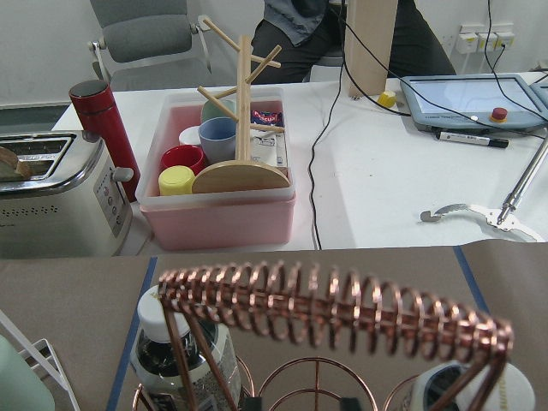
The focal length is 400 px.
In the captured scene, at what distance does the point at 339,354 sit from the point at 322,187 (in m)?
0.403

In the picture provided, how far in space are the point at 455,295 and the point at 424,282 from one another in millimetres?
37

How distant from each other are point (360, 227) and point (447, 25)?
2.002 m

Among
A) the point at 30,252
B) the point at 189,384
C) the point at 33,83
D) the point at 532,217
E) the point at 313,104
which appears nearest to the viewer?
the point at 189,384

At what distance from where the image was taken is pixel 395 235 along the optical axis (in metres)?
0.678

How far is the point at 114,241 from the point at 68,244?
0.068 metres

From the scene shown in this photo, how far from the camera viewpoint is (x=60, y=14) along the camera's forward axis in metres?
2.061

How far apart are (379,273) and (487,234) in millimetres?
287

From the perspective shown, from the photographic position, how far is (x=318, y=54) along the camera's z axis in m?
1.248

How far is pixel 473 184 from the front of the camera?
0.760m

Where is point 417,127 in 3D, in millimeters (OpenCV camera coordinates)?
(324, -183, 903)

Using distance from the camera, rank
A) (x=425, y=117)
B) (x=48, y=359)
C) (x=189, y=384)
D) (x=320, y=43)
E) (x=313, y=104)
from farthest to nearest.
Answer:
(x=320, y=43) → (x=313, y=104) → (x=425, y=117) → (x=48, y=359) → (x=189, y=384)

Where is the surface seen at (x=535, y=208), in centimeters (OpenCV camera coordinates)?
(46.6, 0.1, 70.8)

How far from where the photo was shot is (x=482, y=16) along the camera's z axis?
7.134 ft

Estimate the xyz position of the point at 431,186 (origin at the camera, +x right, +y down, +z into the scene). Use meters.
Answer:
(0.301, -0.041, 0.762)

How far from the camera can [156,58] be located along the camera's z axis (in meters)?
2.079

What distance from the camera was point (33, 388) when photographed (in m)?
0.295

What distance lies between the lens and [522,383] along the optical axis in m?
0.184

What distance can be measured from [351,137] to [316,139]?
0.079m

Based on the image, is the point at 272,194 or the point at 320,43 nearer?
the point at 272,194

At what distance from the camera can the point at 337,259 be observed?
0.515m

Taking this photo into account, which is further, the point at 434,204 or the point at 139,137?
the point at 139,137
